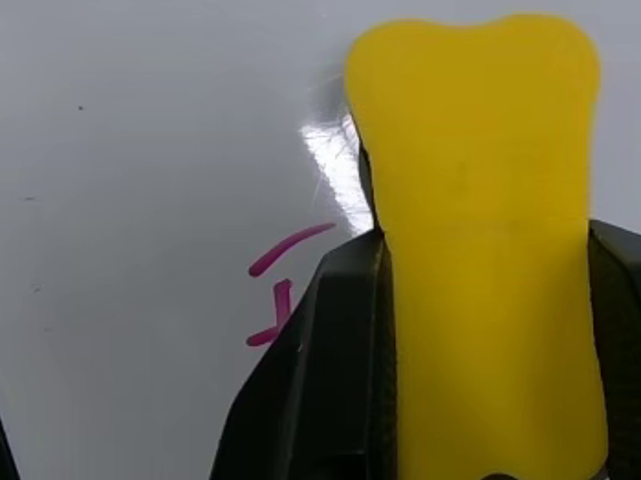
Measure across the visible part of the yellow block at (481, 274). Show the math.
Actual size ~ 6.0 cm
Endpoints: (469, 27), (491, 473)
Size in the image = sqrt((491 - 469)**2 + (473 - 27)**2) = 447 px
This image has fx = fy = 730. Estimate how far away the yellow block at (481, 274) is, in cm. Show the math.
Distance = focal length * actual size / size in the image = 730 * 6.0 / 447 = 9.8 cm
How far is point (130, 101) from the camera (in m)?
0.125
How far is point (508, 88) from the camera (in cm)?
10.1
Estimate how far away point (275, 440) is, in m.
0.065
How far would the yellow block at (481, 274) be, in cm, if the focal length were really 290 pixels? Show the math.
Distance = focal length * actual size / size in the image = 290 * 6.0 / 447 = 3.9 cm
